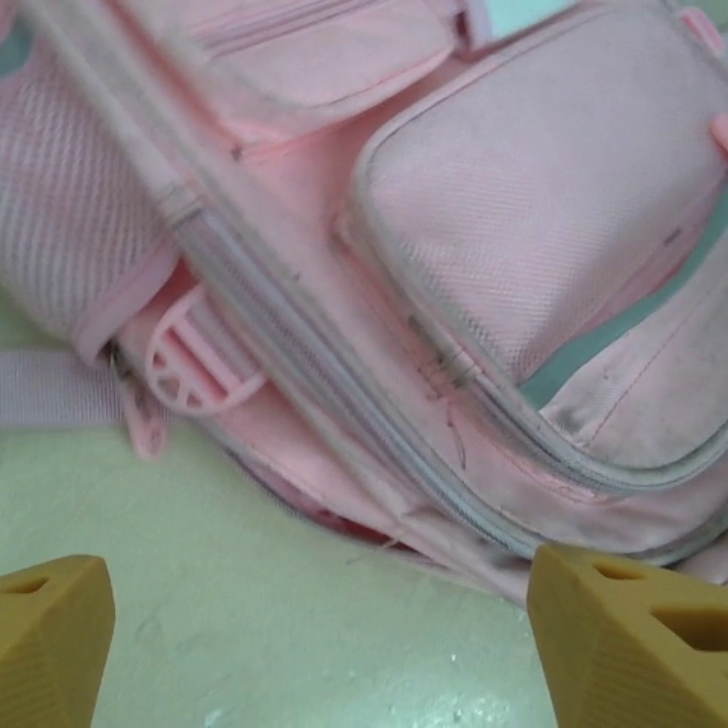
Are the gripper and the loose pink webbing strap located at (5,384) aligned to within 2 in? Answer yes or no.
No
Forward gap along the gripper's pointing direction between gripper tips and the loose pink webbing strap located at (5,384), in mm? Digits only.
96
